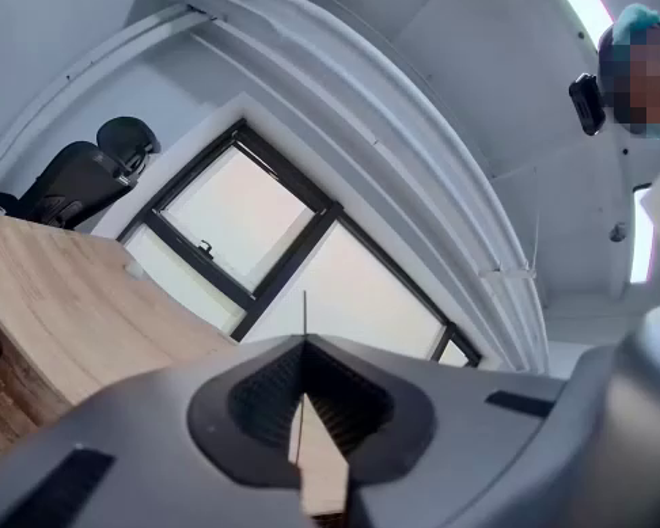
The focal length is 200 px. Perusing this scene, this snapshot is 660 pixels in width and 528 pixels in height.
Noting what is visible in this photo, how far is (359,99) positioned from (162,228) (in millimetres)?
1246

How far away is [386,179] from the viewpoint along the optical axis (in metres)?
1.195

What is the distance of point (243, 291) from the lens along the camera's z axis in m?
1.116

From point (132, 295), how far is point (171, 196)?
74.3 centimetres

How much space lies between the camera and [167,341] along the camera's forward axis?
0.439 m

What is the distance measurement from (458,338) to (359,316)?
1.242 metres

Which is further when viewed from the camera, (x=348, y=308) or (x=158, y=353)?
(x=348, y=308)

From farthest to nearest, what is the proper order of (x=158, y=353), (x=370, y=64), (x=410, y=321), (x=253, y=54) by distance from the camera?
(x=410, y=321) → (x=253, y=54) → (x=370, y=64) → (x=158, y=353)

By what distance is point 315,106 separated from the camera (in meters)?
0.971

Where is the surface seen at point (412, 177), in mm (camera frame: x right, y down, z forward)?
(466, -468, 1051)

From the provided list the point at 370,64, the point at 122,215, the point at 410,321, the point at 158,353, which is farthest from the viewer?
the point at 410,321

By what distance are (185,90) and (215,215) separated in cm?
74.9

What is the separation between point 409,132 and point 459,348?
2.173m

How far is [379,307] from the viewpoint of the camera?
1.597 metres

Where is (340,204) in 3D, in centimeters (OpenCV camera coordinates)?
(7.4, -39.9, 133.9)

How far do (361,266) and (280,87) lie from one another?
1.314 meters

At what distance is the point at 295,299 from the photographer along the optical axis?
1.307 meters

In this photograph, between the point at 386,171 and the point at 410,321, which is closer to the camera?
the point at 386,171

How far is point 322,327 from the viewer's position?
4.561 feet

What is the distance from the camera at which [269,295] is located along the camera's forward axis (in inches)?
45.06

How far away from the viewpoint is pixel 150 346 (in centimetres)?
35.9

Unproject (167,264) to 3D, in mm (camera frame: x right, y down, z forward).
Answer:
(-914, 24, 950)
